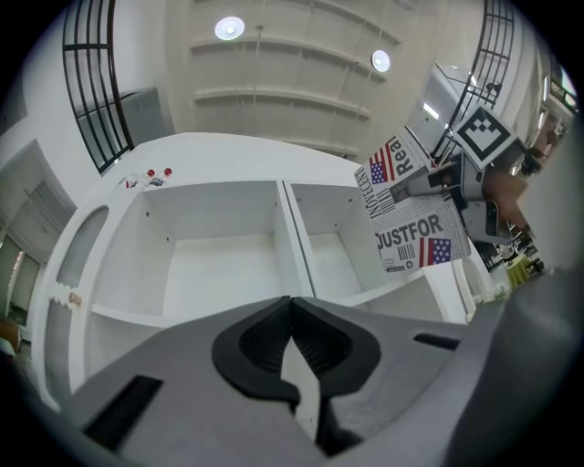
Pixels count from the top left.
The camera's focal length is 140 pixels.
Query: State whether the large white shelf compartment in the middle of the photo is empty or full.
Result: The large white compartment is empty.
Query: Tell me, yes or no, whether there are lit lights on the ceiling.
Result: Yes, there are lit round lights on the ceiling.
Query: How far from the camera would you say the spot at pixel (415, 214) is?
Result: 7.9 in.
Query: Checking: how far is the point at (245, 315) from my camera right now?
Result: 3.0 in.
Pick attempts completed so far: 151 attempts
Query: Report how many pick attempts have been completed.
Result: So far, 151 attempts have been completed.
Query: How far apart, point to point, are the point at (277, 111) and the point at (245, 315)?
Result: 187.2 in.
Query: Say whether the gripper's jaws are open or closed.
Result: Closed, tips together
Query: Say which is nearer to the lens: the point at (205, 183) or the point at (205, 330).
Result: The point at (205, 330).
